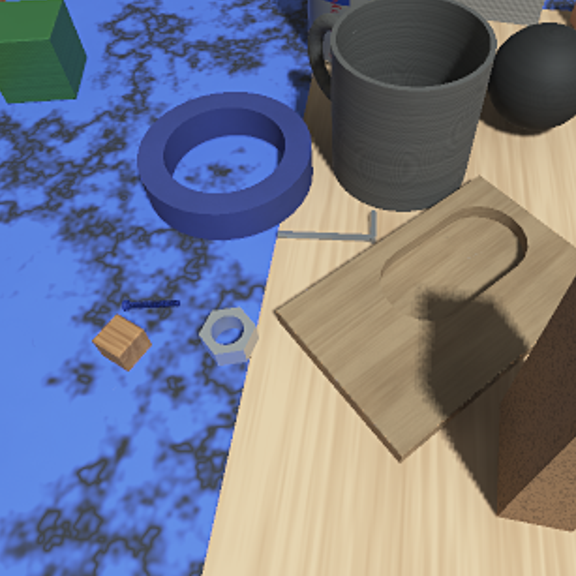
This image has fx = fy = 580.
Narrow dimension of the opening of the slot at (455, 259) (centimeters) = 5
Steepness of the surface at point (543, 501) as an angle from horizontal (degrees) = 90
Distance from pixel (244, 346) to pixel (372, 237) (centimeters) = 10
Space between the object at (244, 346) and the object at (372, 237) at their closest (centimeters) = 6
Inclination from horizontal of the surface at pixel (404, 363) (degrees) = 0
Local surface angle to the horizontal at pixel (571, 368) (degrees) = 90
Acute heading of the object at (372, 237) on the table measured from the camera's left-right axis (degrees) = 6
